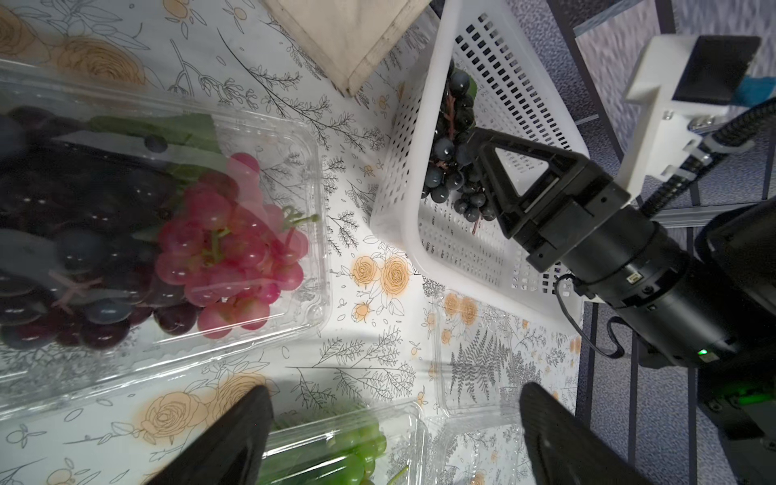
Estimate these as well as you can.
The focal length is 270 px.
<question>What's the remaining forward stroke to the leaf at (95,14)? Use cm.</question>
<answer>13.8 cm</answer>
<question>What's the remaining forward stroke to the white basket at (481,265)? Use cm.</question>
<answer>27.9 cm</answer>
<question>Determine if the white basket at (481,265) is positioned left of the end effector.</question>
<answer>no</answer>
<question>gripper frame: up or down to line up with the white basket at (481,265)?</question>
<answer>down</answer>
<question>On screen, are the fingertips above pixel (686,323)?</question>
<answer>no</answer>
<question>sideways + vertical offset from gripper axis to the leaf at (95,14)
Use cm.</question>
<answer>17.5 cm left; 12.7 cm up</answer>
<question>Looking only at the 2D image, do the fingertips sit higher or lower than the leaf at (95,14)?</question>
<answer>lower</answer>
